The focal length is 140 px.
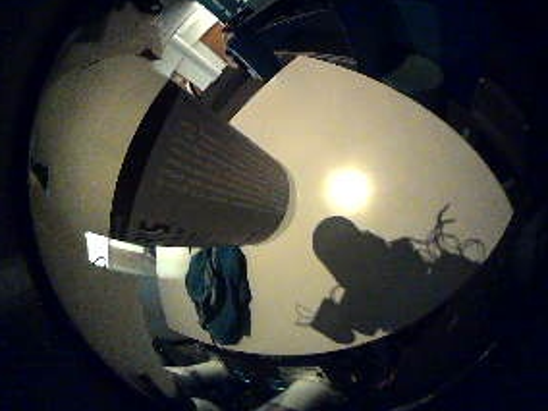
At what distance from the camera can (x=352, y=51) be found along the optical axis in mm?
476

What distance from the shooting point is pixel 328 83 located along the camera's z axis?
28.9 centimetres

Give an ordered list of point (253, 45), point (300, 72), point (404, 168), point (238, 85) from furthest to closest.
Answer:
point (238, 85)
point (253, 45)
point (300, 72)
point (404, 168)

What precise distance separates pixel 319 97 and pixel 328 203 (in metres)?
0.285

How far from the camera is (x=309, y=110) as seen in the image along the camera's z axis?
31.5cm

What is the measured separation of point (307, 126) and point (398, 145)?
0.690ft

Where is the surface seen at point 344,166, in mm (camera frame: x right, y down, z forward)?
(128, -67, 239)

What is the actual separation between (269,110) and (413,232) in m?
0.505

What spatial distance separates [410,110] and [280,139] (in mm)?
312

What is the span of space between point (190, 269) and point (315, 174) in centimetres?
43.1

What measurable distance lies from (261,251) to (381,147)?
12.66 inches

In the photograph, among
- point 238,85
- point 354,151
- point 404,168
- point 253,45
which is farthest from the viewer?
point 238,85

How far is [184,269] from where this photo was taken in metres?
0.560

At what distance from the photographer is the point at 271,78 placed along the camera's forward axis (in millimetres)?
1932

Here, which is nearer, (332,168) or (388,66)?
(332,168)

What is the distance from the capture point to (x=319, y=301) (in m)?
0.228

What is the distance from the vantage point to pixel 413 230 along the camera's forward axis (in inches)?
6.04

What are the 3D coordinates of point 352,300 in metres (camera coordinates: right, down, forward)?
(0.117, 0.158, 0.195)

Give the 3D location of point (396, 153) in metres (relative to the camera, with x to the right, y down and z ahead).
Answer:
(0.203, -0.079, 0.179)

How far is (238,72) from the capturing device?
118.50 inches

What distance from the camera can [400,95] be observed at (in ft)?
0.554

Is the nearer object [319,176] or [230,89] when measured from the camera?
[319,176]

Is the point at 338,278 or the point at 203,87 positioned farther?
the point at 203,87
